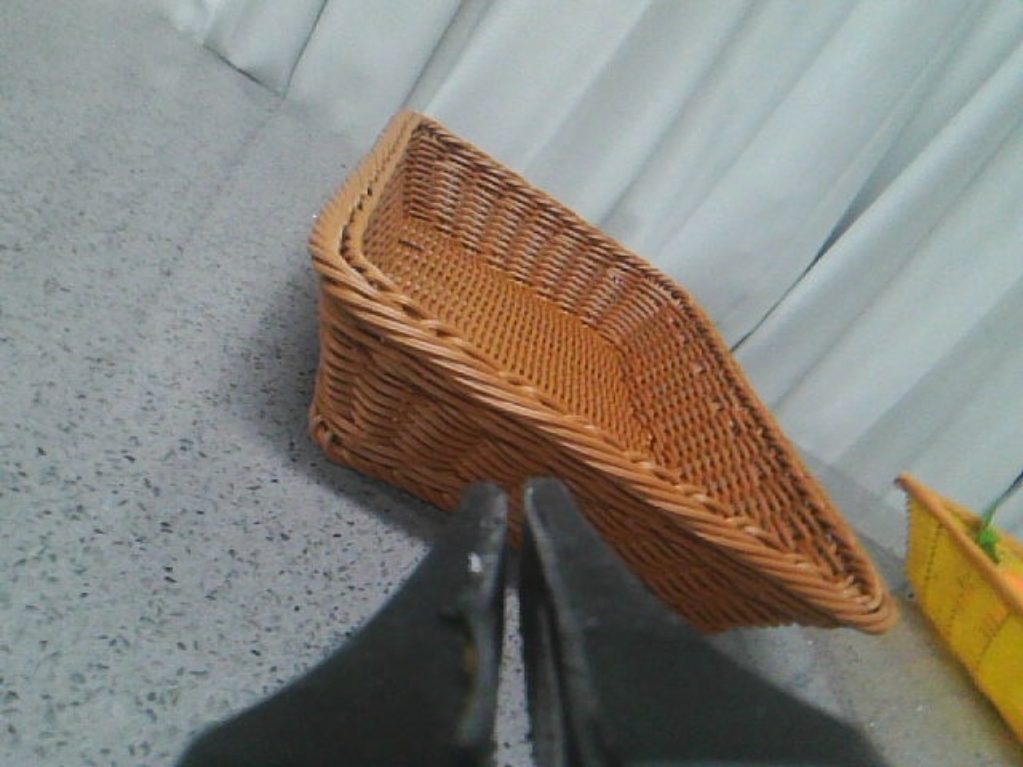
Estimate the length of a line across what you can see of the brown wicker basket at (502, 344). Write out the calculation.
Actual size ≈ 22.8 cm
Opposite edges: (310, 241), (891, 623)
Apparent size = √((891 - 310)² + (623 - 241)²) = 695 px
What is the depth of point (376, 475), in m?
0.265
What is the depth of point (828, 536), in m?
0.323
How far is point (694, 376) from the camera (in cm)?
46.9
